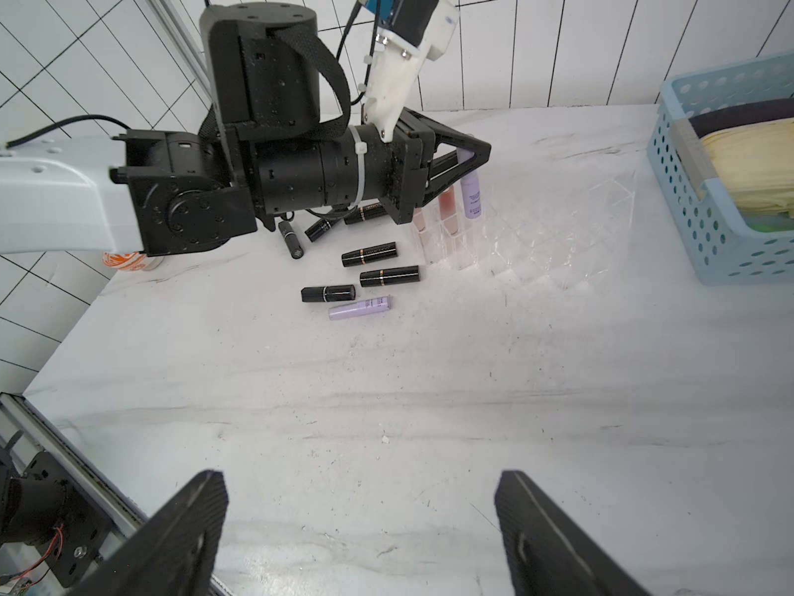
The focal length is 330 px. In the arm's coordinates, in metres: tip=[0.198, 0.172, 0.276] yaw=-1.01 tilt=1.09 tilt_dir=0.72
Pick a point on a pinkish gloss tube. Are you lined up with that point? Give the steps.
Pinkish gloss tube: at (378, 305)
Spot straight below the gripper: (446, 526)
Offset right in the picture ≈ -0.052 m
Offset up in the picture ≈ 0.222 m
Picture right, in the arm's axes = (cos(yaw), sin(yaw)) = (cos(-1.01), sin(-1.01)) = (0.532, -0.847)
Picture up, in the arm's axes = (-sin(yaw), cos(yaw)) = (0.847, 0.532)
Move = offset right · picture right + offset up · picture up = -0.052 · (0.532, -0.847) + 0.222 · (0.847, 0.532) = (0.160, 0.162) m
Target = tip + move = (0.198, 0.172) + (0.160, 0.162) = (0.358, 0.334) m
Distance to move = √(0.160² + 0.162²) = 0.228 m
Lined up (within 0.02 m)? 0.228 ≥ 0.02, so no
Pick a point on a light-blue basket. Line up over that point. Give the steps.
Light-blue basket: at (736, 253)
Spot straight below the gripper: (446, 526)
Offset right in the picture ≈ 0.276 m
Offset up in the picture ≈ 0.180 m
Picture right, in the arm's axes = (cos(yaw), sin(yaw)) = (cos(-1.01), sin(-1.01)) = (0.532, -0.847)
Picture up, in the arm's axes = (-sin(yaw), cos(yaw)) = (0.847, 0.532)
Move = offset right · picture right + offset up · picture up = 0.276 · (0.532, -0.847) + 0.180 · (0.847, 0.532) = (0.299, -0.138) m
Target = tip + move = (0.198, 0.172) + (0.299, -0.138) = (0.497, 0.034) m
Distance to move = √(0.299² + (-0.138)²) = 0.329 m
Lined up before moving (within 0.02 m)? 0.329 ≥ 0.02, so no
